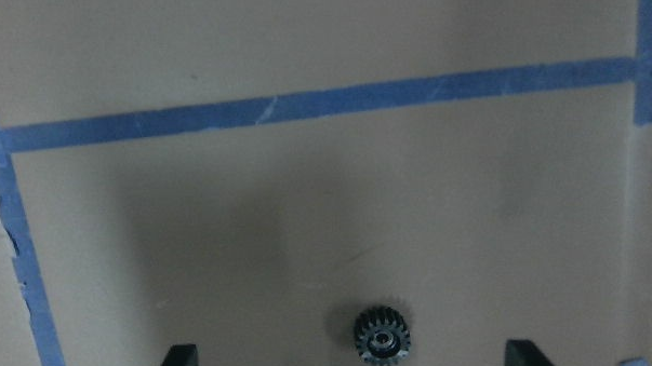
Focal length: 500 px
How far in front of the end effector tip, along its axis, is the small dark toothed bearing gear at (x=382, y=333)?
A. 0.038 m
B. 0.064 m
A
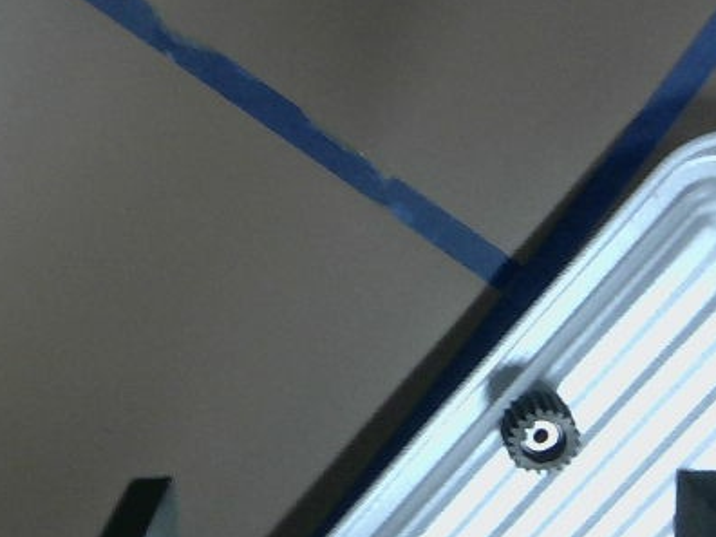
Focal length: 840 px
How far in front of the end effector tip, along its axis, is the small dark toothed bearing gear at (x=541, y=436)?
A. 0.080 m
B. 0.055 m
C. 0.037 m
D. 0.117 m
A
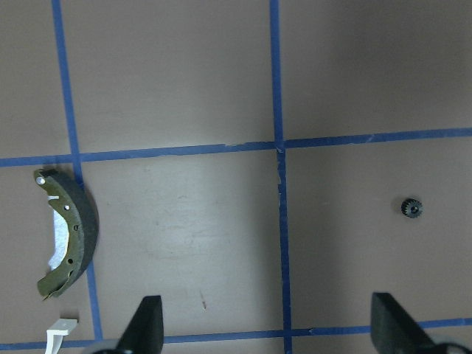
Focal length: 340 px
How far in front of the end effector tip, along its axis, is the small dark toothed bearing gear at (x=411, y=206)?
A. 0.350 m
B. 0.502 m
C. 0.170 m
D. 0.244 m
D
